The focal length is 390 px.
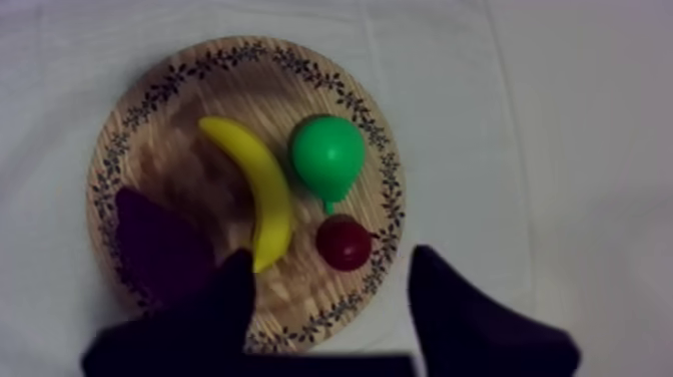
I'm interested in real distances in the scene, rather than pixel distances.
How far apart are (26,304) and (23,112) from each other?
17.2 cm

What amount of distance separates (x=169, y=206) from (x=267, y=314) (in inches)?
5.31

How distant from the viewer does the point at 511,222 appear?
1.602ft

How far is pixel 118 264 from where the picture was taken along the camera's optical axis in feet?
0.942

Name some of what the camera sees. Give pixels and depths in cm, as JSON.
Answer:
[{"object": "banana", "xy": [262, 196], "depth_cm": 32.1}, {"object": "small round red fruit", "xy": [344, 243], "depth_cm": 34.3}, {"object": "pear", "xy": [326, 154], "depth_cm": 32.4}, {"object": "round wooden board", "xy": [110, 150], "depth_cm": 28.6}]

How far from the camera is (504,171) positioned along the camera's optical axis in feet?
1.577

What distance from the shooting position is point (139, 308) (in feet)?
0.968

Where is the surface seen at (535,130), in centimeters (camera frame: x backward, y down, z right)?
(-47.7, -7.9, 25.2)

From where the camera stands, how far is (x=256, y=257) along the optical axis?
33.0 centimetres

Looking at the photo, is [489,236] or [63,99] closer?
[63,99]

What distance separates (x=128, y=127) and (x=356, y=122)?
21.5 centimetres

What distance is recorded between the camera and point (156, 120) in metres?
0.305

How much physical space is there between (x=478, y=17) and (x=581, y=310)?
429 millimetres

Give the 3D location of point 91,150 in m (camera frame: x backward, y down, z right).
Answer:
(-0.283, -0.034, -0.221)

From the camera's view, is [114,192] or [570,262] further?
[570,262]

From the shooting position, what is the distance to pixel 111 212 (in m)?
0.286

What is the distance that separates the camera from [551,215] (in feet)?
1.578
